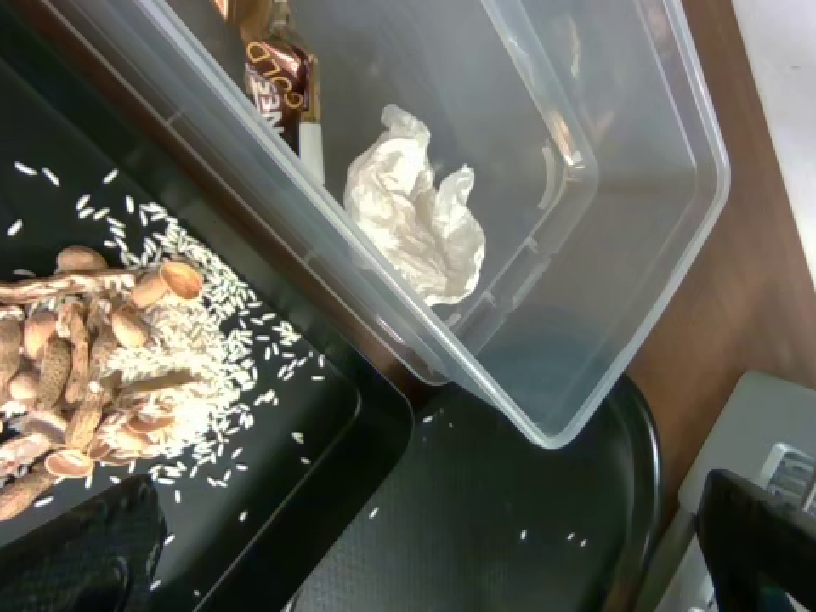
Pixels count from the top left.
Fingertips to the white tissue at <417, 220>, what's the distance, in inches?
6.8
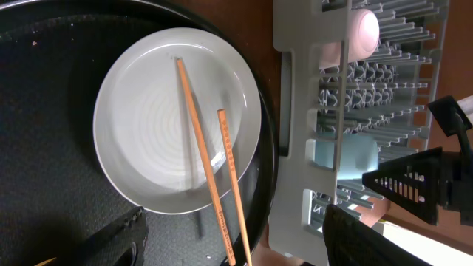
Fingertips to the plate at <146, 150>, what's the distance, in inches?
6.5
